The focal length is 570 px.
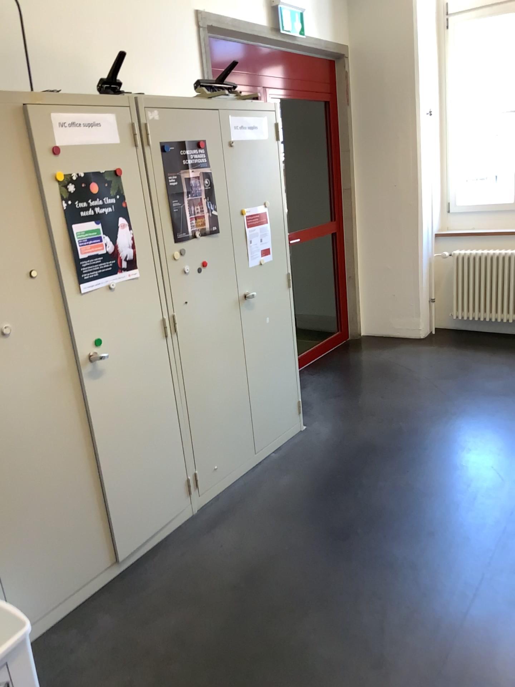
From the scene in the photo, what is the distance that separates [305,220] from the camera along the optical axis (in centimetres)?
485

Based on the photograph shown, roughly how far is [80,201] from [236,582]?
1.59 m

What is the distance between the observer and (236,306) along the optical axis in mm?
2957

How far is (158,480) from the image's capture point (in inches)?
102

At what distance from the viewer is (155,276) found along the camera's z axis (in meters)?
2.44

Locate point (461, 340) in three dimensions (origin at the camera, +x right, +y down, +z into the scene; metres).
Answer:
(1.77, 0.04, 4.89)

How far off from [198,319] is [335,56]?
114 inches

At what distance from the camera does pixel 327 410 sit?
3773mm

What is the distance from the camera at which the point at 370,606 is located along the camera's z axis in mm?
2064

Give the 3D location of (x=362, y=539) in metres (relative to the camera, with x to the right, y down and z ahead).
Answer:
(0.45, 0.87, 2.44)

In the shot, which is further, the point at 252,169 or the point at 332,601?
the point at 252,169

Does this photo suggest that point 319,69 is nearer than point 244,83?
No

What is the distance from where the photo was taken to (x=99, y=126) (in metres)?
2.13

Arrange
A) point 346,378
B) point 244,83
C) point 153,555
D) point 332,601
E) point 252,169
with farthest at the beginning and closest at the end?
point 346,378
point 244,83
point 252,169
point 153,555
point 332,601

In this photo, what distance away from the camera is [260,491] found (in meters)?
2.89

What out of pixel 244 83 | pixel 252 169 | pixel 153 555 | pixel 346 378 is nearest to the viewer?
pixel 153 555

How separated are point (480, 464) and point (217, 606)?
1.56 metres

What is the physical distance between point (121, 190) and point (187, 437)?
3.89ft

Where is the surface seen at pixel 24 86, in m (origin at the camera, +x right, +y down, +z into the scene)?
(-0.97, -1.05, 2.38)

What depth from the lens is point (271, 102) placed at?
3027 mm

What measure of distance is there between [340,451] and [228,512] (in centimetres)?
81

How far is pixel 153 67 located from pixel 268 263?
3.90ft

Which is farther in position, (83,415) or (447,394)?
(447,394)
